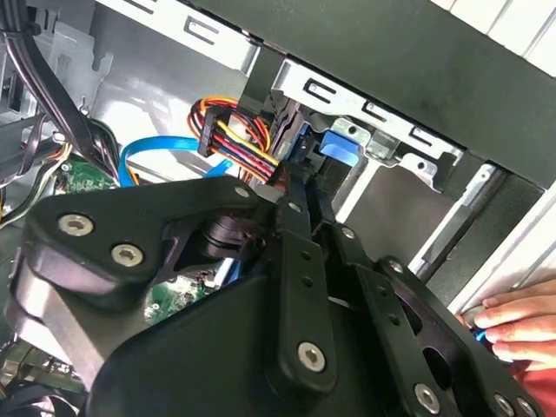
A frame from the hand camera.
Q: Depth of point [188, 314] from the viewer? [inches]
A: 2.7 inches
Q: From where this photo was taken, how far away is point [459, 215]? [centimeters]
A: 15.3 centimeters
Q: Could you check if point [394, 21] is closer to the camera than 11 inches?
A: Yes
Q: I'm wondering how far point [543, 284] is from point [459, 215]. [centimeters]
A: 31.9 centimeters
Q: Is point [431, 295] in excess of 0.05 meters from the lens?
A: Yes
